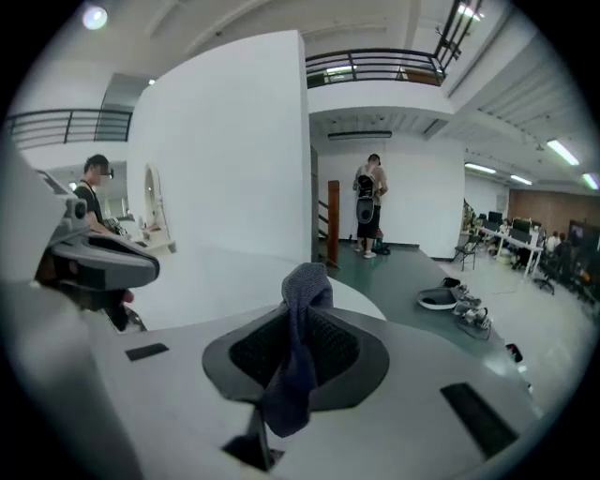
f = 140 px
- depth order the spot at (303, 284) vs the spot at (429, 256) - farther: spot at (429, 256)
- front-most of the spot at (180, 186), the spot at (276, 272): spot at (276, 272)
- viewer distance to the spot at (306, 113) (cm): 51.3
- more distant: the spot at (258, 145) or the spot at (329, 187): spot at (329, 187)
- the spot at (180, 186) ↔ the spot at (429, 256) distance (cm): 439.8
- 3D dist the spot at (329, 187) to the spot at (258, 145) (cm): 156.9
